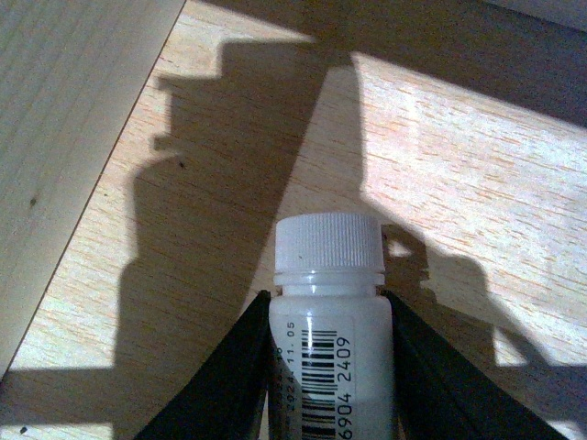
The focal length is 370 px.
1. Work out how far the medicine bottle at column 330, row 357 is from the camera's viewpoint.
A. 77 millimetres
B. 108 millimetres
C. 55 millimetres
A
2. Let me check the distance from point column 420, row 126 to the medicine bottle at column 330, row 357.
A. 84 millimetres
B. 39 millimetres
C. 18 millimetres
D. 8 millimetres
A
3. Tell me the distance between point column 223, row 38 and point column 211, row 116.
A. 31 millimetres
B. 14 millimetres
A
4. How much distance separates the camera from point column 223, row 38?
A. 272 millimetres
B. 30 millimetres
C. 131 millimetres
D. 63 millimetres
C
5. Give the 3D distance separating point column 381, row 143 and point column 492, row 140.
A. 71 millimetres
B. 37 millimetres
B
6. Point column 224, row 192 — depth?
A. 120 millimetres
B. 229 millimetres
A
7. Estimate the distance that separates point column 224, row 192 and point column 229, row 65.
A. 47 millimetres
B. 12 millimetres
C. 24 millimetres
A
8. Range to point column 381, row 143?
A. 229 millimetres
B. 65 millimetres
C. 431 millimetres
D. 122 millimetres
D
